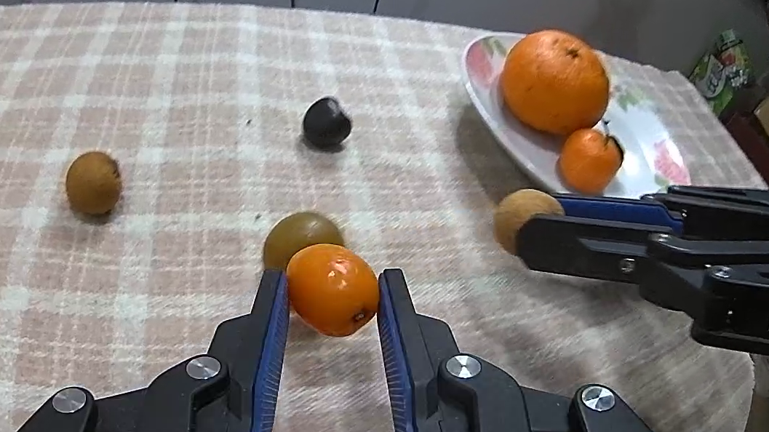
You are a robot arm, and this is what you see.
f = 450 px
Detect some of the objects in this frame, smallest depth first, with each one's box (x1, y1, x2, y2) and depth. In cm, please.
1. orange oval fruit: [286, 244, 379, 337], 11.1 cm
2. green round fruit: [263, 211, 345, 271], 15.6 cm
3. black round fruit: [303, 97, 352, 148], 21.6 cm
4. orange oval fruit: [558, 129, 624, 195], 21.9 cm
5. orange oval fruit: [499, 30, 610, 135], 23.1 cm
6. white floral plate: [462, 33, 690, 198], 25.3 cm

